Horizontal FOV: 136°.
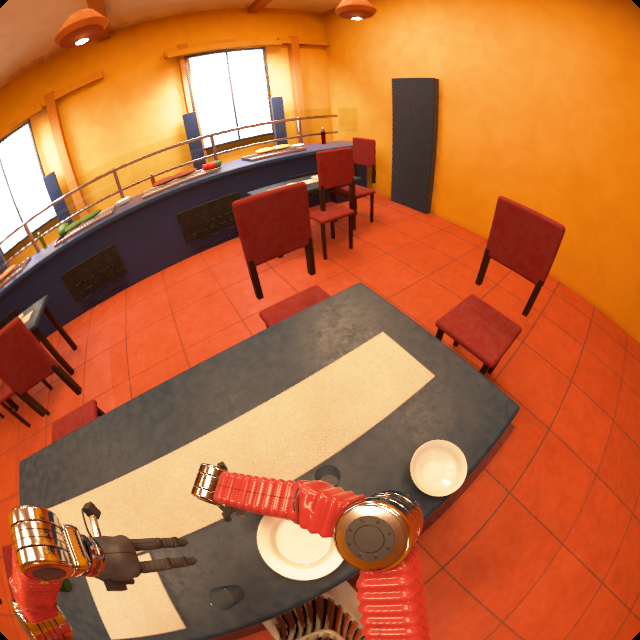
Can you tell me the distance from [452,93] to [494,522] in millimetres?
4519

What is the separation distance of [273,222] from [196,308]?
63.94 inches

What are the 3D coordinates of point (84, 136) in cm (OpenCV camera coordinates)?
(-360.6, -280.9, 228.1)

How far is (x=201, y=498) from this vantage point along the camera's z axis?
0.374m

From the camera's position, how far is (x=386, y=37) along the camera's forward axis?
2.455 m

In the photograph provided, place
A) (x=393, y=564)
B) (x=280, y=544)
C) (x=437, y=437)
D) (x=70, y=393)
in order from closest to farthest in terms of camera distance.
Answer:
1. (x=393, y=564)
2. (x=280, y=544)
3. (x=437, y=437)
4. (x=70, y=393)

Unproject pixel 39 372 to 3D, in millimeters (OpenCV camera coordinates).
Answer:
(-1544, 289, 882)

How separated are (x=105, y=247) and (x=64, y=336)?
3.984 feet

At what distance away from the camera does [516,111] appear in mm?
1891

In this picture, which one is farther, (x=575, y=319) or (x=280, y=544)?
(x=575, y=319)

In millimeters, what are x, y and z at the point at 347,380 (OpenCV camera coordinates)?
(101, 222, 967)

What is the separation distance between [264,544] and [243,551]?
2.98 inches

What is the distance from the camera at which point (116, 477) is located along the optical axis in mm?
683

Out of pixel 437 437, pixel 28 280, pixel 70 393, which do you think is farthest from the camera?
pixel 28 280

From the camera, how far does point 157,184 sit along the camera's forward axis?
2.727 metres

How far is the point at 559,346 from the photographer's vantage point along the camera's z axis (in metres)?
1.806

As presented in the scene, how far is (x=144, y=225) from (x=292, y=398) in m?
3.150

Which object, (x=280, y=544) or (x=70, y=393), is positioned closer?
(x=280, y=544)

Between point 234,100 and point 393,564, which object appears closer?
point 393,564

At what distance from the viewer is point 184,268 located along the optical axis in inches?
125.53

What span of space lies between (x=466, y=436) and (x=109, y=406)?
2508mm

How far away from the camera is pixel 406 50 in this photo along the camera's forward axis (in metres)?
2.415

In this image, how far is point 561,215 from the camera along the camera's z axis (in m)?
2.121
